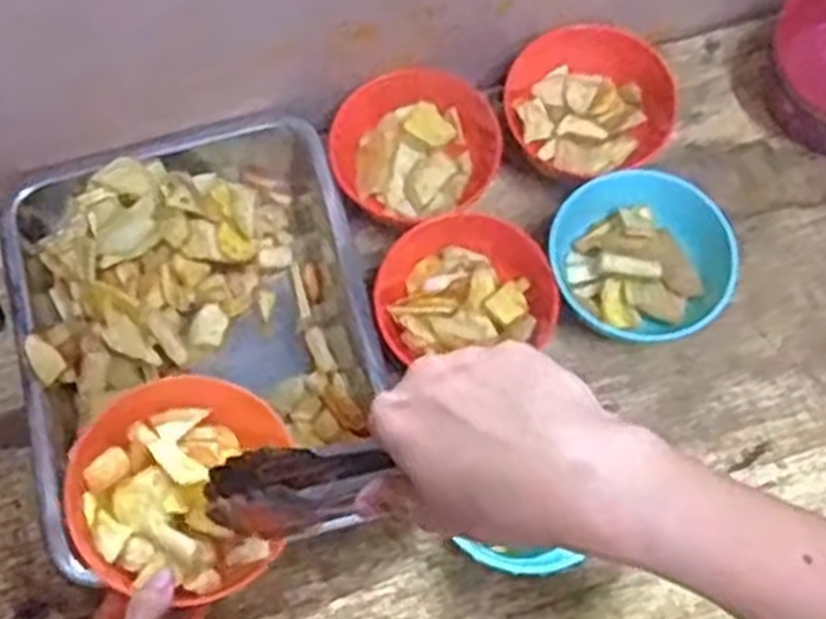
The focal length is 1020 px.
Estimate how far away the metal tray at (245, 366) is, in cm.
65.8
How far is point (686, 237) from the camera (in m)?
0.633
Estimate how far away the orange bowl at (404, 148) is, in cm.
69.9
